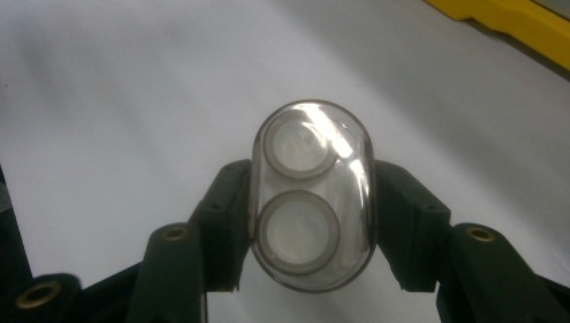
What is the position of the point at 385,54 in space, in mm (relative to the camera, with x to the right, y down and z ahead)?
(65, -69, 189)

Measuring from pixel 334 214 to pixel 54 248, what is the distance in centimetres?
14.6

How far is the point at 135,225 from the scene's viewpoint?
146 mm

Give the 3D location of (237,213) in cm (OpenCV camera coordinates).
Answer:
(-1.2, 1.3, 7.2)

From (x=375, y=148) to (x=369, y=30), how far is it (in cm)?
9.2

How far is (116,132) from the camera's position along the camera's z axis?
6.73 inches

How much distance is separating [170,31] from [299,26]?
92mm

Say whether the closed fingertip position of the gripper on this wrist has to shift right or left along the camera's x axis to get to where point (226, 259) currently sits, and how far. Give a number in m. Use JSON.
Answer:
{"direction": "left", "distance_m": 0.023}

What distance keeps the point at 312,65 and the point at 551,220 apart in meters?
0.149

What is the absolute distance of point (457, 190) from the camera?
0.147 m

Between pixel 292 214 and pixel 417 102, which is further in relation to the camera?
pixel 417 102

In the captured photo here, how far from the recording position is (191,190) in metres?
0.153

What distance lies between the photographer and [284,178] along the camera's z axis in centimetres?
8.1

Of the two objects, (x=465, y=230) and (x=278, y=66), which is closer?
(x=465, y=230)

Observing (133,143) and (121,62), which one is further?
(121,62)

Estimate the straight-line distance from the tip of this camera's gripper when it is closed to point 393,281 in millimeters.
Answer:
64

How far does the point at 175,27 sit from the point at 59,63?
0.266 ft

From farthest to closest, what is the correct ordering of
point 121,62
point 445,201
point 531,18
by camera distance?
point 121,62
point 531,18
point 445,201

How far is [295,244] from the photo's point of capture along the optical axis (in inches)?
2.93

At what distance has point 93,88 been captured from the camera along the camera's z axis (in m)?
0.187

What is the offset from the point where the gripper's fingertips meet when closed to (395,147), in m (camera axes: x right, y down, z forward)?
(0.052, -0.014, 0.046)

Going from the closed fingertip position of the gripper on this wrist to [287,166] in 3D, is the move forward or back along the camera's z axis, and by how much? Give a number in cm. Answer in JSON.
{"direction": "back", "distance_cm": 3.1}

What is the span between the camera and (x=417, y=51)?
0.188 metres

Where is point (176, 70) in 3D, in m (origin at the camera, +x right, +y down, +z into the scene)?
(-0.070, -0.059, 0.190)

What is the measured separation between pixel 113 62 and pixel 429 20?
218mm

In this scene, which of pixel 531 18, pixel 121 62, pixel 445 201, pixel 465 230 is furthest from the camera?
pixel 121 62

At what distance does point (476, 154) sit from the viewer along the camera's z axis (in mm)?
155
